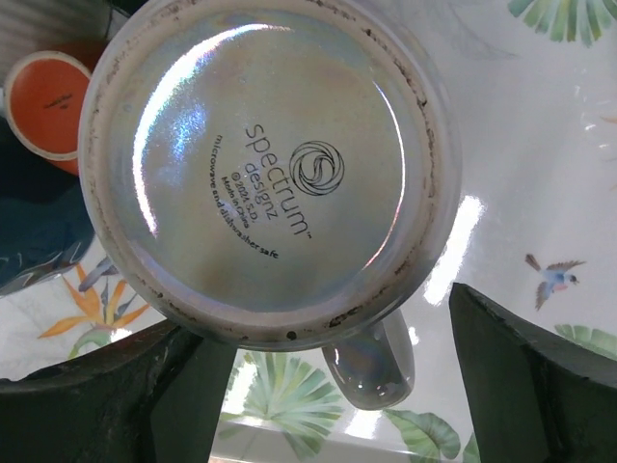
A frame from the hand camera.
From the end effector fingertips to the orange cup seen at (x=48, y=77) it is 130 mm.
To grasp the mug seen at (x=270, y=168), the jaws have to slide left.
